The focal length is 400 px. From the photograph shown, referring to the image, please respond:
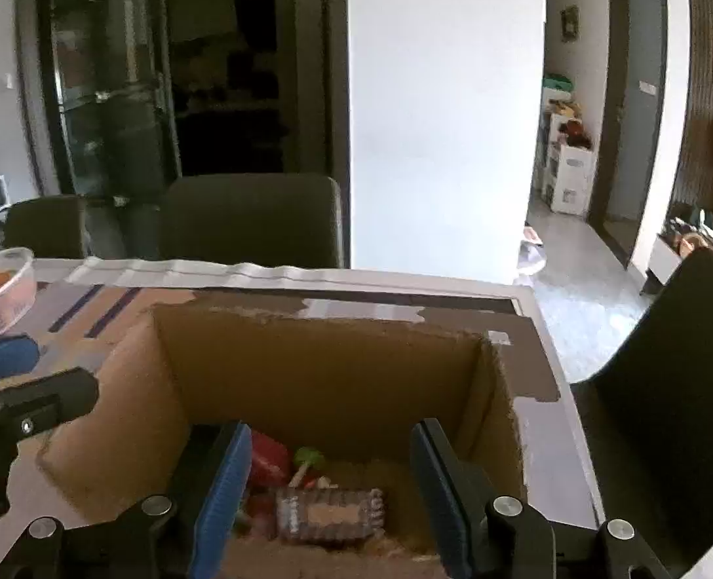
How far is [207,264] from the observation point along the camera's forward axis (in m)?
0.646

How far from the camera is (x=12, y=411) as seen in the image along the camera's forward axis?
8.8cm

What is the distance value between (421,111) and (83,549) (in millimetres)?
1299

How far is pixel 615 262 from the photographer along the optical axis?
7.922ft

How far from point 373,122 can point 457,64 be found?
331mm

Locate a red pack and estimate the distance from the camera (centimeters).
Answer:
(270,458), 27.9 centimeters

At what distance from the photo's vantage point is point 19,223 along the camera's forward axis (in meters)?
0.742

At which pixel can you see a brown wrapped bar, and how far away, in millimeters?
[329, 514], 246 millimeters

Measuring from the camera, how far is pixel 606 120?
2.625 meters

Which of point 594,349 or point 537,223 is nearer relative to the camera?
point 594,349

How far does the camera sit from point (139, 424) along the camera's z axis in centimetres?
24.0

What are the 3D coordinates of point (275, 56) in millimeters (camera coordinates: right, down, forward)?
(-293, -903, 1345)

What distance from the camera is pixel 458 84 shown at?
110.9 cm

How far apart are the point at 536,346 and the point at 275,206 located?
504 mm

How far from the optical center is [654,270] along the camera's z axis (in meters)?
1.874

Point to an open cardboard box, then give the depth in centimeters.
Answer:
(326, 373), 26.5 centimeters

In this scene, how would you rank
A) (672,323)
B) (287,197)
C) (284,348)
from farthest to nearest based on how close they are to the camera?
1. (287,197)
2. (672,323)
3. (284,348)

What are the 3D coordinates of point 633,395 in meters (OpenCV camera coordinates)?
(0.493, 0.174, 0.574)

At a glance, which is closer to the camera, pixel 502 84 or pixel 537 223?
pixel 502 84

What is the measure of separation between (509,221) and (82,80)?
1888 mm
